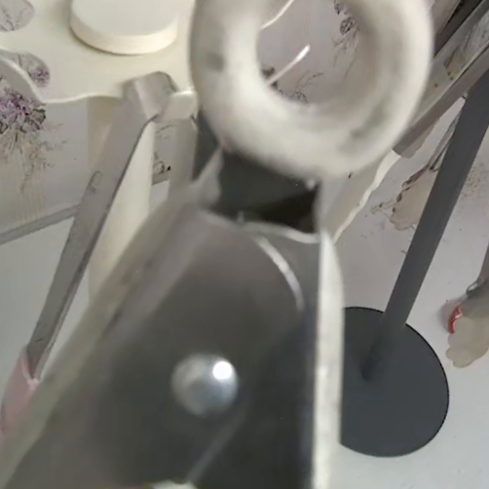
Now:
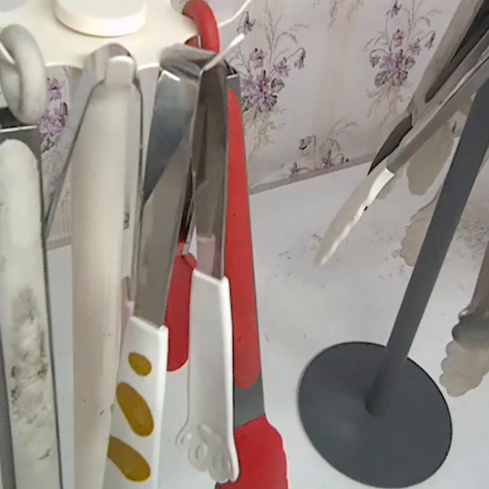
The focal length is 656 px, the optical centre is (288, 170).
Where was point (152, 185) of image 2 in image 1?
moved
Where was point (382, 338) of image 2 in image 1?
[379, 304]
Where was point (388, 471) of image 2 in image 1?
[387, 439]
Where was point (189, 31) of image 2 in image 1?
moved
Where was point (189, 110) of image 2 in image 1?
moved
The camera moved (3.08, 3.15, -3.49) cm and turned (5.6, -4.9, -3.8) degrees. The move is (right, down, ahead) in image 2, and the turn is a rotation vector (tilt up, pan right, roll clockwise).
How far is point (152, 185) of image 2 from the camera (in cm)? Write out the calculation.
Same point in image 1: it moved, so can't triangulate
Estimated depth ≈ 19.7 cm
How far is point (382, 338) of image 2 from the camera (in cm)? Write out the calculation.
Same point in image 1: (379, 304)
Lens distortion: small, but non-square pixels can throw off triangulation
Estimated depth ≈ 65.6 cm
